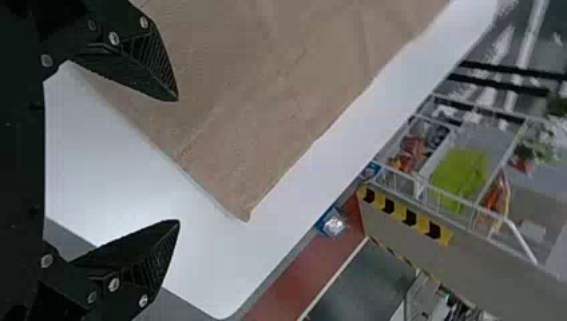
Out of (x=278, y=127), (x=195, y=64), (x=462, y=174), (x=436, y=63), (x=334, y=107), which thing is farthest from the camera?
(x=462, y=174)

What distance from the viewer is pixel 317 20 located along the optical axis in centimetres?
44.2

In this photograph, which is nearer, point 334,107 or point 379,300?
point 334,107

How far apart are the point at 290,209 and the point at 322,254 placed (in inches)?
85.42

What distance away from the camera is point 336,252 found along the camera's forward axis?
275.7 centimetres

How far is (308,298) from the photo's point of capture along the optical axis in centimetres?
272.2

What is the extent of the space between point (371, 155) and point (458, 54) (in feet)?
1.49

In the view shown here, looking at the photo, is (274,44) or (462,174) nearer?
(274,44)

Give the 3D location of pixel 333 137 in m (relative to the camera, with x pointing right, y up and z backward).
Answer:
(0.092, 0.045, -0.585)

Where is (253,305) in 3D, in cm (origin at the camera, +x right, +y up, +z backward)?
(-25.5, -108.3, -213.7)

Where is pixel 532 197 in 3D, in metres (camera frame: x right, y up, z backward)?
(1.773, -0.275, -2.081)

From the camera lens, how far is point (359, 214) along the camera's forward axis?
2.78 meters

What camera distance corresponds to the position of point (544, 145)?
159.2 centimetres

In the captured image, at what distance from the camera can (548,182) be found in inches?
79.26

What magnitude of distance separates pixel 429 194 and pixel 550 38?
643.9cm

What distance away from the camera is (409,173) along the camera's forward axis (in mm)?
1894

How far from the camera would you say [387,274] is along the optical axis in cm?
423.3

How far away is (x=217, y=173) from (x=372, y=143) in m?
0.42

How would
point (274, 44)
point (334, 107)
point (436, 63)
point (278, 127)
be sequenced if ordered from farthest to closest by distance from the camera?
point (436, 63), point (334, 107), point (278, 127), point (274, 44)

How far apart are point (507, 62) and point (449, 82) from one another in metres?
2.06

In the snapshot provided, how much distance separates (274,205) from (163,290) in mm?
1305

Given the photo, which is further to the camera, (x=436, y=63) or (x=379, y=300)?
(x=379, y=300)

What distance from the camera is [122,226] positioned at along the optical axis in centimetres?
35.2
